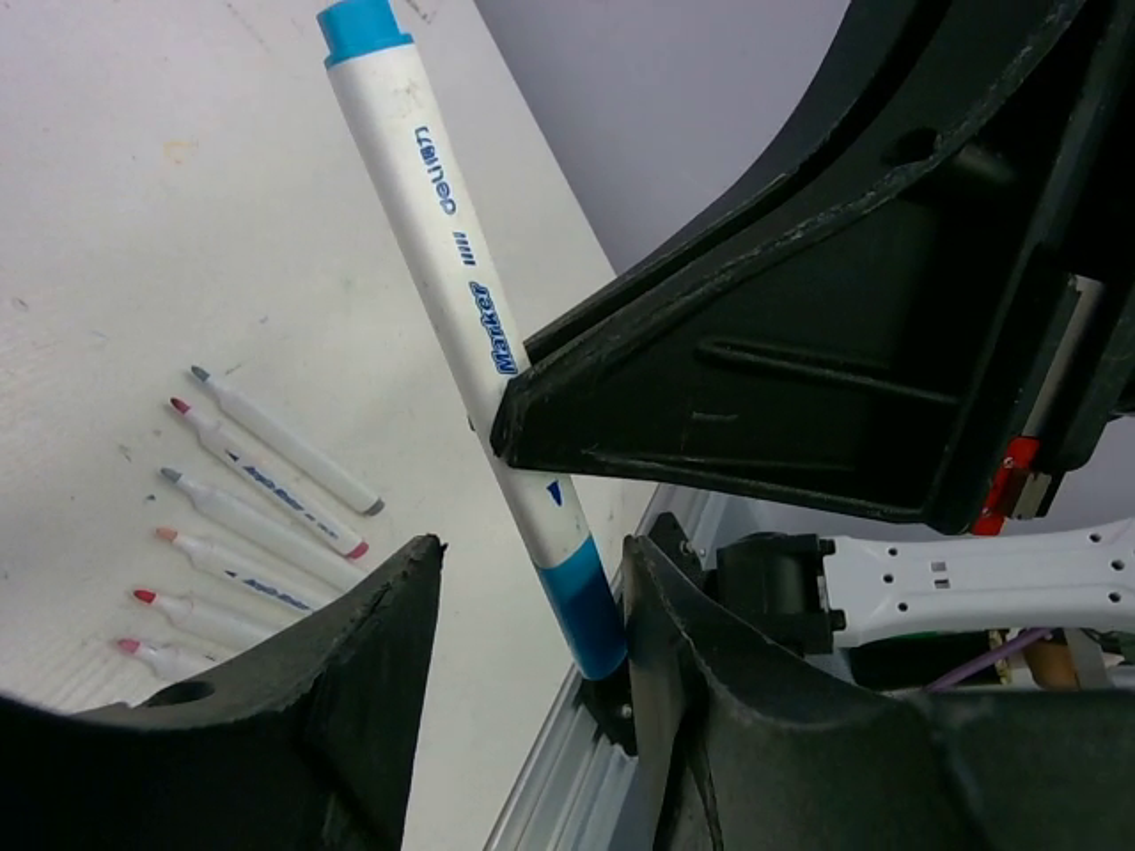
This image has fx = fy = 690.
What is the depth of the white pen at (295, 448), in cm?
33.2
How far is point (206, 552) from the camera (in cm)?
28.5
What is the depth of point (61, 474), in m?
0.25
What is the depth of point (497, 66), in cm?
58.1
